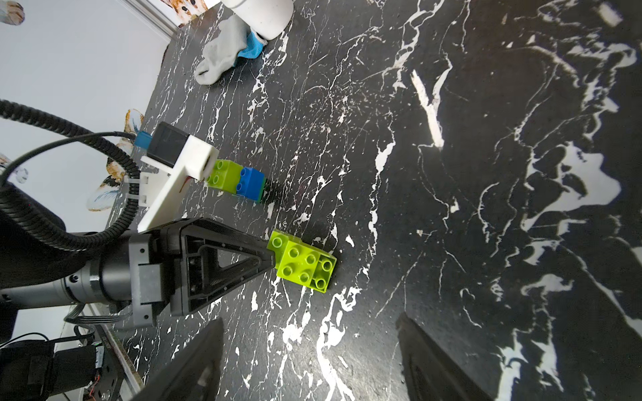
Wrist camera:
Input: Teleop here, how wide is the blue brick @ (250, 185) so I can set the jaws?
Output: Roughly 2.8 centimetres
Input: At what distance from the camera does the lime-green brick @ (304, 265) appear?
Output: Roughly 19.9 centimetres
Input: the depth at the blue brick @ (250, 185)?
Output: Roughly 25.6 centimetres
